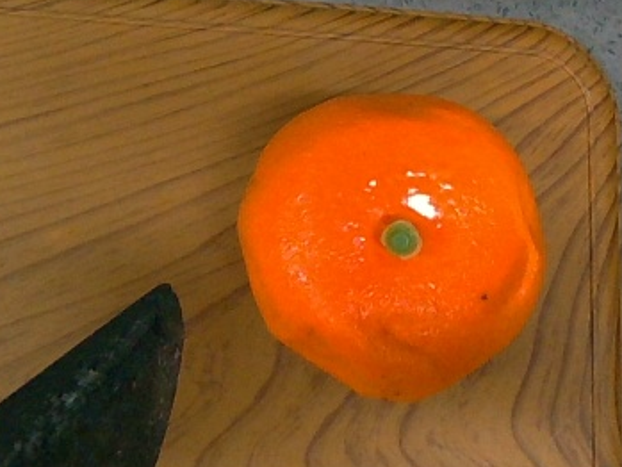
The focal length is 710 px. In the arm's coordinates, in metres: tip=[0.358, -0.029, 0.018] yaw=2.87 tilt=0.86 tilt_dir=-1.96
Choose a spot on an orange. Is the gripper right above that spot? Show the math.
Orange: at (391, 232)
Going straight down, the gripper lands at: (418, 350)
Gap right in the picture ≈ -0.007 m
Gap up in the picture ≈ 0.023 m
Picture right, in the arm's axes = (cos(yaw), sin(yaw)) = (cos(2.87), sin(2.87)) = (-0.963, 0.268)
Picture up, in the arm's axes = (-sin(yaw), cos(yaw)) = (-0.268, -0.963)
Move = gap right × picture right + gap up × picture up = -0.007 × (-0.963, 0.268) + 0.023 × (-0.268, -0.963) = (0.001, -0.024) m
Target = tip + move = (0.358, -0.029) + (0.001, -0.024) = (0.359, -0.053) m
Length of the move = √(0.001² + (-0.024)²) = 0.024 m
Lined up (within 0.02 m)? 0.024 ≥ 0.02, so no
